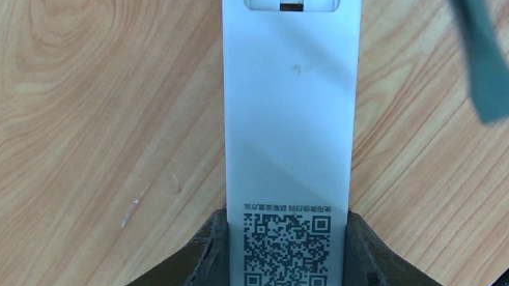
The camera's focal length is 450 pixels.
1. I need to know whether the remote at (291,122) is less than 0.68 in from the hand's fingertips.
nope
